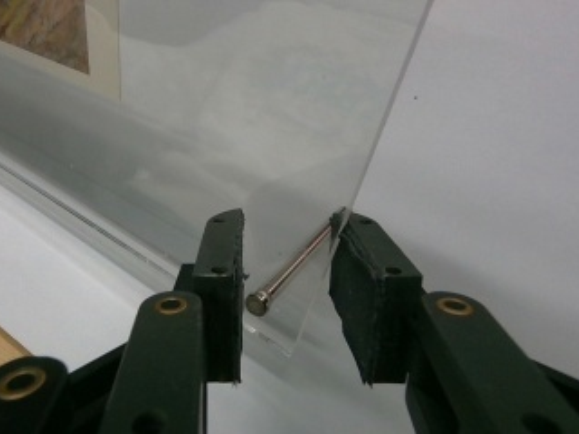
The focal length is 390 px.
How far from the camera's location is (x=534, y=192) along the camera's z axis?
182 millimetres

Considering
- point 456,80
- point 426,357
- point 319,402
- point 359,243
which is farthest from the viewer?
point 456,80

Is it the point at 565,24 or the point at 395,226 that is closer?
the point at 395,226

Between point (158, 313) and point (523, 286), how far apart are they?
0.15 metres

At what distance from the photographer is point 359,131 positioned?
0.657 ft

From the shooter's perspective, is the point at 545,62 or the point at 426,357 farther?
the point at 545,62

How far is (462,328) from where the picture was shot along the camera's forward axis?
6.7 cm

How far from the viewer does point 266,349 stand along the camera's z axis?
0.514ft

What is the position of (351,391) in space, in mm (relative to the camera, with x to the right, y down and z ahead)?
(23, 66, 150)

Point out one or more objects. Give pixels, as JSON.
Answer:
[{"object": "corner pin", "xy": [292, 266]}]

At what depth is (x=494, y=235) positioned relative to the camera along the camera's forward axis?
0.17 m

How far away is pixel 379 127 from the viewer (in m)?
0.20

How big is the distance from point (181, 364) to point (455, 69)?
0.22m

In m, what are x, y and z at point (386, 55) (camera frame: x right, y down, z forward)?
(0.051, -0.086, 0.213)

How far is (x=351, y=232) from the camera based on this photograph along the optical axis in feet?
0.32

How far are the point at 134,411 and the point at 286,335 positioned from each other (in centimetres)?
11.7

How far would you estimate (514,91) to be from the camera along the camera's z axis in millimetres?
212

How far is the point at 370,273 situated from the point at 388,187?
110 mm
